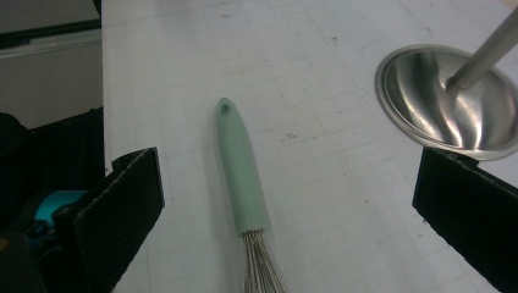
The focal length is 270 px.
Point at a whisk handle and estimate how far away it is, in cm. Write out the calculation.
Location: (236, 151)
Edges: (224, 168), (254, 162)
Size in pixels = √((254 - 224)² + (168 - 162)²) = 31 px
Physical size ≈ 2.4 cm
Distance = focal length × physical size / size in pixels = 270 × 2.4 / 31 = 20.9 cm
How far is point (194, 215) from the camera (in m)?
0.205
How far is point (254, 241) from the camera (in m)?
0.179
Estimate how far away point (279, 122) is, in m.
0.250
